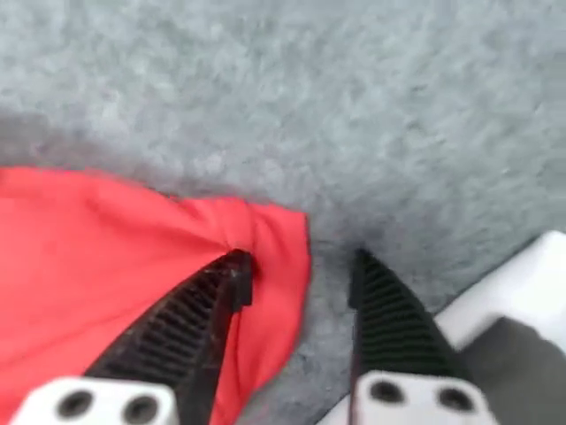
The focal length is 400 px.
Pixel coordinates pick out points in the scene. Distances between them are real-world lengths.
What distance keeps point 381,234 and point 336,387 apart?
0.064 meters

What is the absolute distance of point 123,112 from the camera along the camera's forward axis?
0.337ft

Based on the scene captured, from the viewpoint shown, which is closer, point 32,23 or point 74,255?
point 32,23

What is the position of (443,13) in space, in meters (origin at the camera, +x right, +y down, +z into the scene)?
(0.037, -0.043, 0.090)

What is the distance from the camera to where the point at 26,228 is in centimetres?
11.3

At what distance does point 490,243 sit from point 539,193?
19 mm

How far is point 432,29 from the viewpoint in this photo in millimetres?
91

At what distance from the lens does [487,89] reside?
3.81 inches

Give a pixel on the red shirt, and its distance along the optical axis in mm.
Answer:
(88, 256), 116 mm

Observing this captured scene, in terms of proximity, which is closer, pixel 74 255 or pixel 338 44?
pixel 338 44

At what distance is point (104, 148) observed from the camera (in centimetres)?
10.7

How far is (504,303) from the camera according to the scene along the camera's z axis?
112 mm

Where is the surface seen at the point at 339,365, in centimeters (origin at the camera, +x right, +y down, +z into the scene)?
(2.1, 5.5, 14.0)

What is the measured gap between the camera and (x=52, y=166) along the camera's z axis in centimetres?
11.0

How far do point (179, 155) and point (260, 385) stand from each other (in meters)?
0.089

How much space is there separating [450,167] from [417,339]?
45 millimetres

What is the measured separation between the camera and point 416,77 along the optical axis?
96 mm
